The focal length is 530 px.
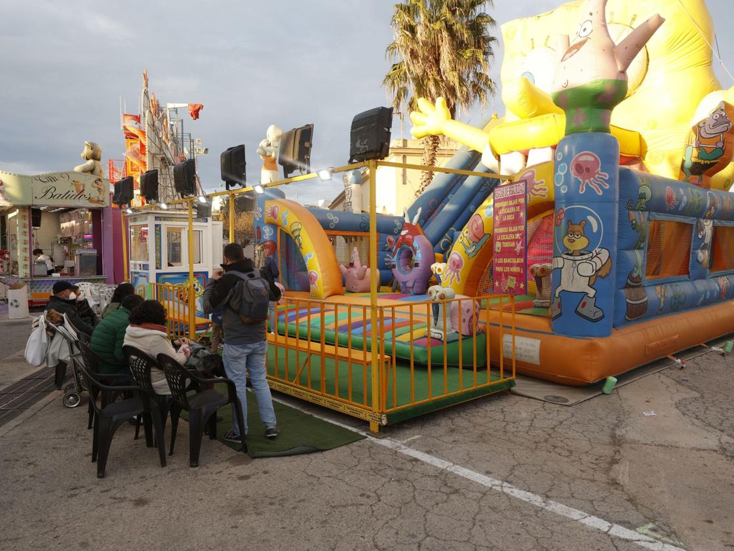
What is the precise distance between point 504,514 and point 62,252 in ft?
67.4

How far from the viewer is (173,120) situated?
43475 mm

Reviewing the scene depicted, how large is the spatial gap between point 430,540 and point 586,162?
4843 millimetres

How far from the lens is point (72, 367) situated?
5.79m

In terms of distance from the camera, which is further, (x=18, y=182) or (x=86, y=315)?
(x=18, y=182)

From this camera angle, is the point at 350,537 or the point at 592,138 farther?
the point at 592,138

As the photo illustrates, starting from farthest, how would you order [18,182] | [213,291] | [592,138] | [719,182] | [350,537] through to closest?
[18,182] > [719,182] > [592,138] > [213,291] > [350,537]

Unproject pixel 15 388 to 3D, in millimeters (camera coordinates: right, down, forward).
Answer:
(-4356, 1401, 6552)

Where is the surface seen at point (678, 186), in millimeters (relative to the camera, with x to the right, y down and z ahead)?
(4564, -1300, 7646)

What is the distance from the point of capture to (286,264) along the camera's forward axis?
10869 mm

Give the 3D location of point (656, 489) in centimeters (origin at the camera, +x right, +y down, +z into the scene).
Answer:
(207, 152, 373)

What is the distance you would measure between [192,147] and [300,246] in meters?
41.9

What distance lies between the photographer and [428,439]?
471 cm

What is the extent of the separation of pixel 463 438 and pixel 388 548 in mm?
1913

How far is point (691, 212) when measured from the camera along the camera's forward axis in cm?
804

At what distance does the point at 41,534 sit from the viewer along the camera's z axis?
3139mm

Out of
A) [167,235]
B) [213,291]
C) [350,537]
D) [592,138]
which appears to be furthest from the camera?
[167,235]

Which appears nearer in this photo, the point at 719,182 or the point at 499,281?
the point at 499,281

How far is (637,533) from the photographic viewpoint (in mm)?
3119

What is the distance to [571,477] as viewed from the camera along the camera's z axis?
12.8 ft

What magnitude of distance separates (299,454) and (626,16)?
965 cm

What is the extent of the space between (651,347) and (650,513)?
4.10 meters

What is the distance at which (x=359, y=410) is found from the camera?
4.95 m
